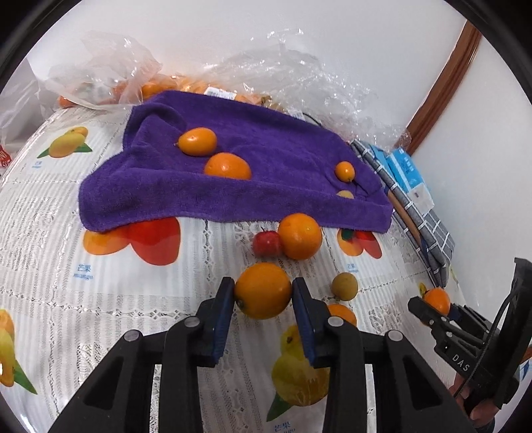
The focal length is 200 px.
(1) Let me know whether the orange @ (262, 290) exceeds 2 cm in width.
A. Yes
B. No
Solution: A.
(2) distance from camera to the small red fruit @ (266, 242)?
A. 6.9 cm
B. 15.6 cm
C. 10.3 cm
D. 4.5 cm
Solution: B.
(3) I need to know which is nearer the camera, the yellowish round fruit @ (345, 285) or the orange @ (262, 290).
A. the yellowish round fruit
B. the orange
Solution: B.
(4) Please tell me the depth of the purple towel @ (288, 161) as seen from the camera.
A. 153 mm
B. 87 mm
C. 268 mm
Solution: C.
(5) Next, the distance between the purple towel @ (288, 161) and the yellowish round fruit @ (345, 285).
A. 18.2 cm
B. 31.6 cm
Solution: A.
